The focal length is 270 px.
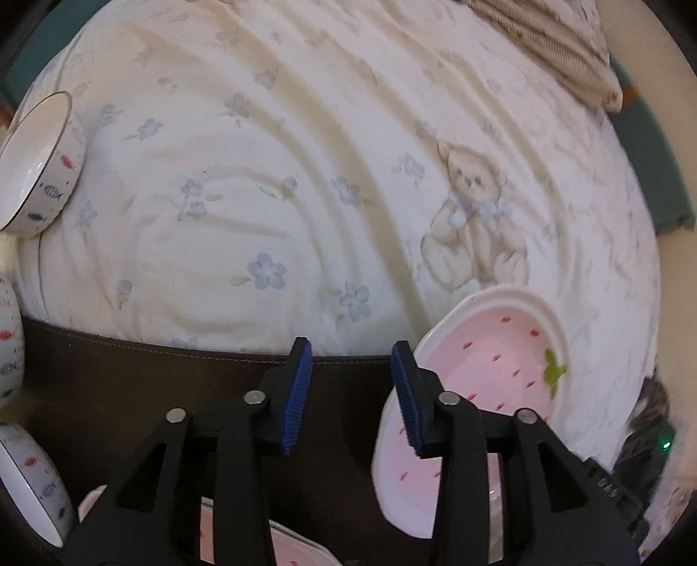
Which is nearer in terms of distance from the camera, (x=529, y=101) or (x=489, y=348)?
(x=489, y=348)

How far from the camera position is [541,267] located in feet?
0.655

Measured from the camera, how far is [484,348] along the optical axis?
167 mm

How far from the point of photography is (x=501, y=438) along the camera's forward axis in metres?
0.061

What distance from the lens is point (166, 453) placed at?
4.8 cm

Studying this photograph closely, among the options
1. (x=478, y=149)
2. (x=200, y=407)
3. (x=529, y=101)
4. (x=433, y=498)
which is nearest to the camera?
(x=200, y=407)

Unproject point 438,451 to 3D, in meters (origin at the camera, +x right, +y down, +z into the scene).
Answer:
(0.026, 0.051, 0.064)

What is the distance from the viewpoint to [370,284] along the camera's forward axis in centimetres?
16.6

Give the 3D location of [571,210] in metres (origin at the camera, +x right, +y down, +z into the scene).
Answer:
(0.259, -0.081, 0.226)

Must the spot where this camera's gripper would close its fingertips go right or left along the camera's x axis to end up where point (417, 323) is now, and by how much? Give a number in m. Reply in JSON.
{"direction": "right", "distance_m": 0.044}

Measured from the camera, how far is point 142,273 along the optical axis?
0.415 feet

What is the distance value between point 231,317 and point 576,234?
33.6 centimetres

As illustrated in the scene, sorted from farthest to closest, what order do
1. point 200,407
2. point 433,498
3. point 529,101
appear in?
point 529,101 → point 433,498 → point 200,407

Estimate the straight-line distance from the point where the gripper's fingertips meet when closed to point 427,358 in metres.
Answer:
0.045

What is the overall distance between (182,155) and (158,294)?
93 millimetres

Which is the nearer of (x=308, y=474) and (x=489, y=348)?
(x=308, y=474)

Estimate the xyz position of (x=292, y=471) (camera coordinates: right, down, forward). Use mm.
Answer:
(-36, 119, 133)

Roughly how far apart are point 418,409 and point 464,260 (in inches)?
5.52

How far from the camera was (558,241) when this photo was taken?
20.6 cm

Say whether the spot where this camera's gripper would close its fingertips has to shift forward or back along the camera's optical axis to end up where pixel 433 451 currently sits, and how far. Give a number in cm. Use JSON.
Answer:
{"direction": "back", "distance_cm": 6.6}

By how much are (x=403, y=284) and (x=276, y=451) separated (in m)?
0.130

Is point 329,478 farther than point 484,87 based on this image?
No

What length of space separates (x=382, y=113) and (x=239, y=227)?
139mm

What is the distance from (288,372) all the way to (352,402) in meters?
0.078

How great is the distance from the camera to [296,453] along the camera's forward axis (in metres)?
0.136

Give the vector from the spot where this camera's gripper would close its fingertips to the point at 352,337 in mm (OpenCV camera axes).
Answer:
(2, 0, 28)

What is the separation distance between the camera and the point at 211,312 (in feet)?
0.451
